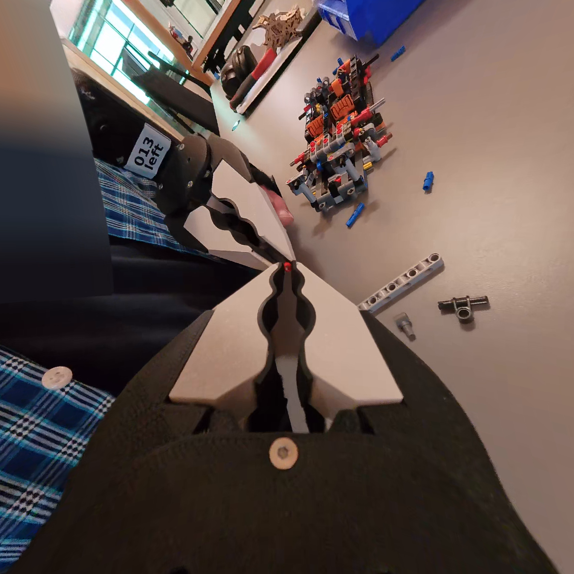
What's the depth of the desk at (497,248) in this frame? Use a full sentence.
Answer:
The picture puts the desk at (497,248) at a depth of 144 millimetres.
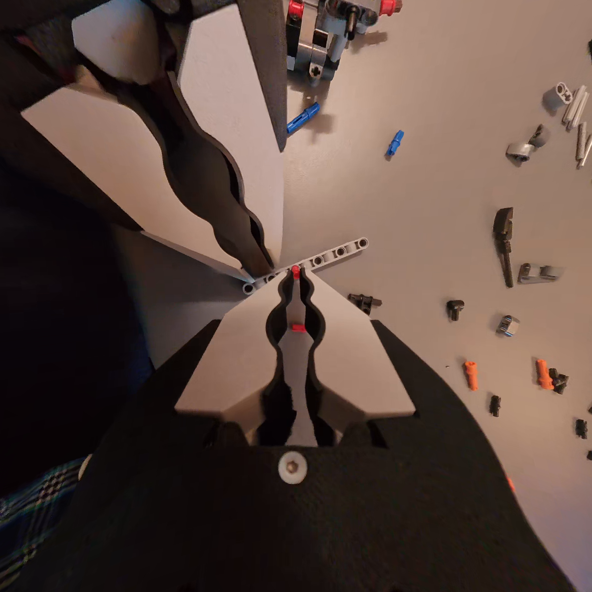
What's the depth of the grey beam at (339,252) in this frame? Use a full sentence.
Answer:
The picture puts the grey beam at (339,252) at a depth of 168 millimetres.
